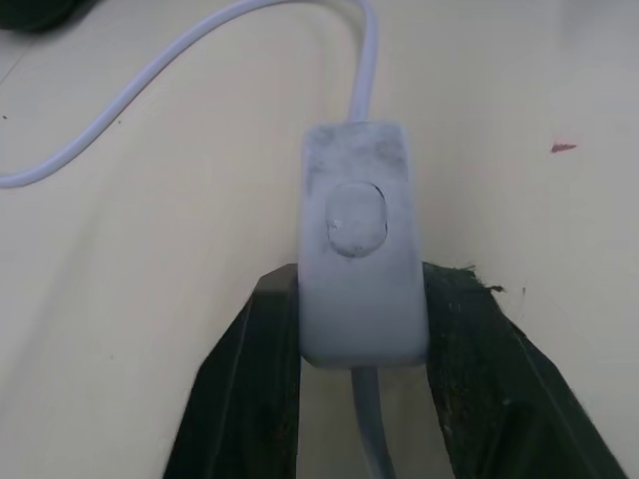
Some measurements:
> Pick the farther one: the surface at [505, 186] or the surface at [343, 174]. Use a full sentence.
Checking the surface at [505, 186] against the surface at [343, 174], the farther from the camera turns out to be the surface at [505, 186].
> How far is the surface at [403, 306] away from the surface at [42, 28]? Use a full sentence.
In the real scene, the surface at [403, 306] and the surface at [42, 28] are separated by 9.3 inches, point to point.
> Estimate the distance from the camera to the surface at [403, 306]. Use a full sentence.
From the lens, the surface at [403, 306] is about 3.1 inches away.
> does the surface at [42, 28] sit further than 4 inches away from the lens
Yes
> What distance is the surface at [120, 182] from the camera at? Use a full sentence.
The camera sees the surface at [120, 182] at a depth of 6.1 inches.
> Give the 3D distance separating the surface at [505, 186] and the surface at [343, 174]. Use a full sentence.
The distance from the surface at [505, 186] to the surface at [343, 174] is 2.2 inches.
